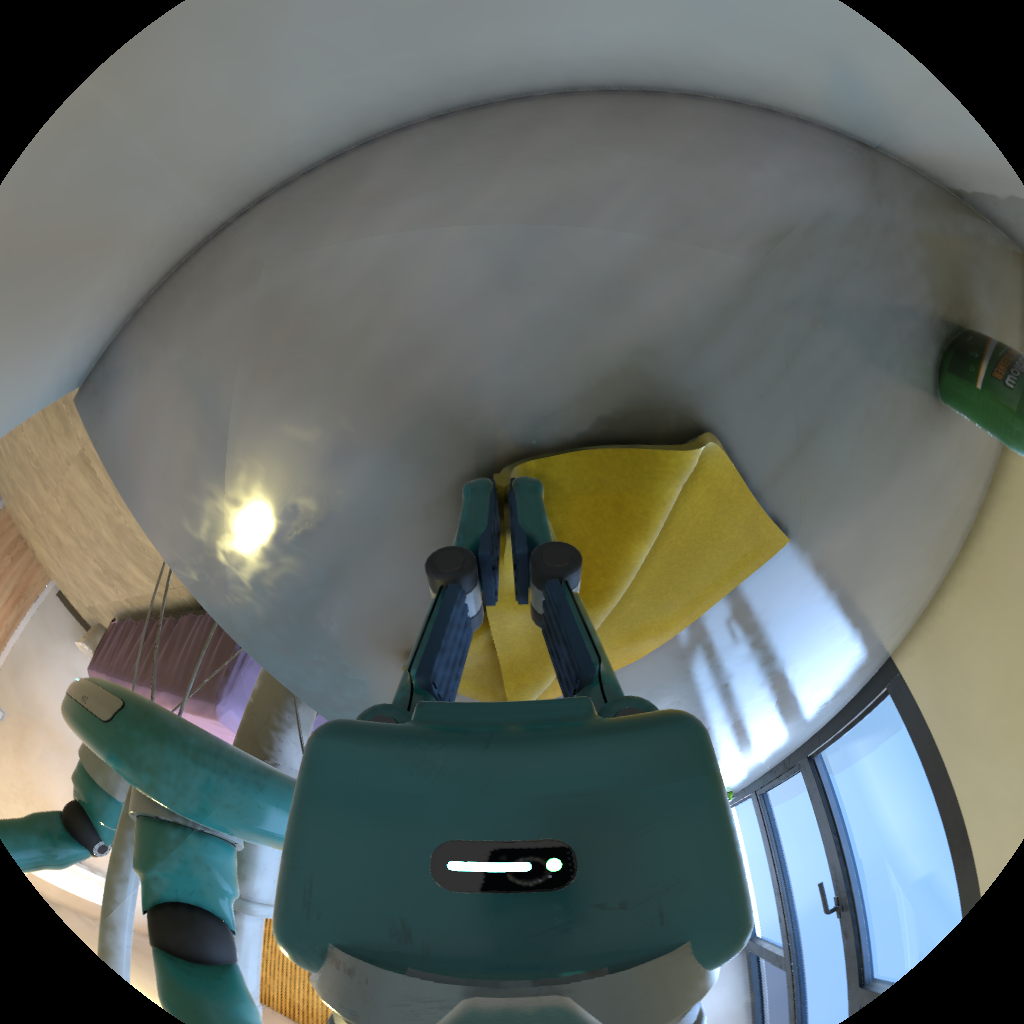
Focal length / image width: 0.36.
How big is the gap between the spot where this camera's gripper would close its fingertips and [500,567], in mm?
30

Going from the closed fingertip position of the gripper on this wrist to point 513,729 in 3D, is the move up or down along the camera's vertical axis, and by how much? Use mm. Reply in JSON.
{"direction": "down", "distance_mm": 30}

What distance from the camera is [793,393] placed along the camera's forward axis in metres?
0.136

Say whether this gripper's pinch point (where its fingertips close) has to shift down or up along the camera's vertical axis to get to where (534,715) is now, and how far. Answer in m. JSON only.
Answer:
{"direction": "down", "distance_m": 0.030}

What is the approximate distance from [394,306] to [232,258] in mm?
83

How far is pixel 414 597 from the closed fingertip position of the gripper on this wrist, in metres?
0.101

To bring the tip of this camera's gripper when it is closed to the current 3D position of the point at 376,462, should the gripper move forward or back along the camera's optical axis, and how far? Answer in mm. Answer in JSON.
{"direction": "forward", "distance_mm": 20}

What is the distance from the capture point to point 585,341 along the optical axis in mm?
128

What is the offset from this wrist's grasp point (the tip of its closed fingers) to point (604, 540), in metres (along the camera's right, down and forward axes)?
(0.044, 0.008, 0.024)

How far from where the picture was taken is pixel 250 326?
0.377 feet

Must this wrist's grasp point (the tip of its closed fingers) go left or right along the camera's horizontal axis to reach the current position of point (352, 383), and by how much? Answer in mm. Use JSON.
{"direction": "left", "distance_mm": 63}

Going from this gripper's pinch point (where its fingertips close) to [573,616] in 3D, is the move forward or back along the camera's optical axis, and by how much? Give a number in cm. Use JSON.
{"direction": "back", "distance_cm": 5.1}

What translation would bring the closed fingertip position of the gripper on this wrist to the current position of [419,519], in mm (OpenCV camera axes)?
(-42, -1, 39)

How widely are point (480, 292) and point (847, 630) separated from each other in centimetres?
47.8

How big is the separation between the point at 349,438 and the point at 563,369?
9.6cm

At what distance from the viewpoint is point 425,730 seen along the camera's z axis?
0.051 metres

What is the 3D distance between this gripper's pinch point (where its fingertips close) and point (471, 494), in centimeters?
1.7

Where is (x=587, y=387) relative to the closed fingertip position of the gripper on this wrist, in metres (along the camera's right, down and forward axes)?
(0.033, -0.055, 0.003)

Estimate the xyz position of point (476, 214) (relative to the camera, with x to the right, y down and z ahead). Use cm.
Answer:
(-1.3, -10.5, 10.0)

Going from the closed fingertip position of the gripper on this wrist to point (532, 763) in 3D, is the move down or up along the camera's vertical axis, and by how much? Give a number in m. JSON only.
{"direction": "down", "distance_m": 0.032}
